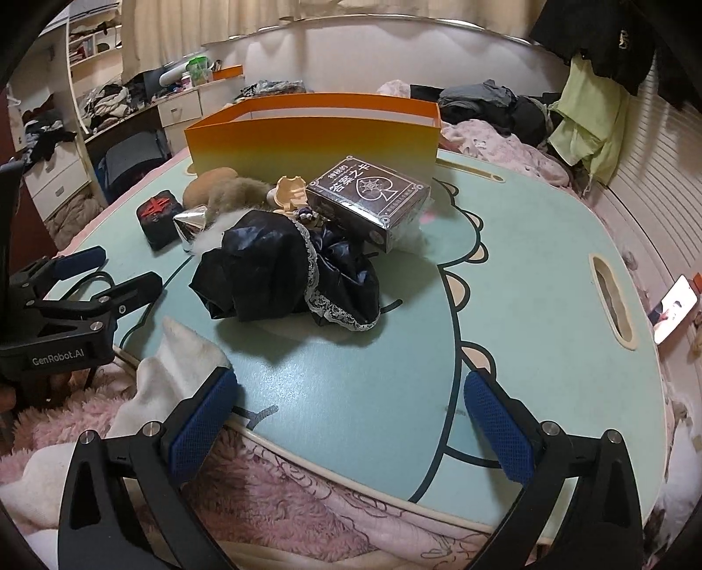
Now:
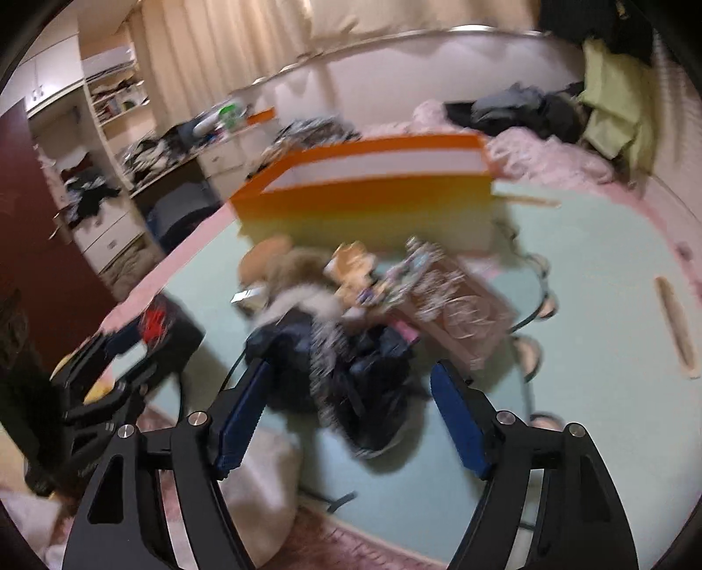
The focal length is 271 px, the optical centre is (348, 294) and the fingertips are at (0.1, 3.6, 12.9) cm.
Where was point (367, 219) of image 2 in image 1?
[313, 158]
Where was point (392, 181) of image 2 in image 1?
[344, 121]
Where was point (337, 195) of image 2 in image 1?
[287, 130]
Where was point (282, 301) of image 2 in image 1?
[222, 222]
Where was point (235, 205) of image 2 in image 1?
[188, 139]
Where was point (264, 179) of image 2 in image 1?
[220, 117]
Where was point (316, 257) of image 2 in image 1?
[259, 185]
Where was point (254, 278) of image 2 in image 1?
[196, 203]
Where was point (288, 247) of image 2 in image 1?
[233, 176]
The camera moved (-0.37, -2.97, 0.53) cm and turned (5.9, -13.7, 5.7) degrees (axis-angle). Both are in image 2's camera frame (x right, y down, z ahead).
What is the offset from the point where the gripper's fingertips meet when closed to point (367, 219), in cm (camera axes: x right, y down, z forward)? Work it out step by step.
In image 1: (313, 158)
Lens distortion: too large to triangulate
Estimated depth ≈ 20.3 cm
Right of the camera = (x - centre x) * depth / focal length = (367 - 348) * 20.3 / 271 = 1.4 cm
Down from the camera = (y - centre y) * depth / focal length = (219 - 294) * 20.3 / 271 = -5.6 cm
Offset = (right, down, depth) - fingertips = (1.4, -5.6, 20.3) - (0.1, 3.6, 12.9) = (1.3, -9.2, 7.4) cm
Would the fingertips close on that exact spot? no
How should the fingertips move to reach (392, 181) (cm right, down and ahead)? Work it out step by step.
In image 1: (344, 121)
Lens distortion: too large to triangulate
Estimated depth ≈ 17.1 cm
Right of the camera ≈ 3.0 cm
Down from the camera ≈ -7.6 cm
Offset = (right, down, depth) - fingertips = (3.0, -7.6, 17.1) - (0.1, 3.6, 12.9) = (2.9, -11.2, 4.2) cm
Would the fingertips close on that exact spot? no
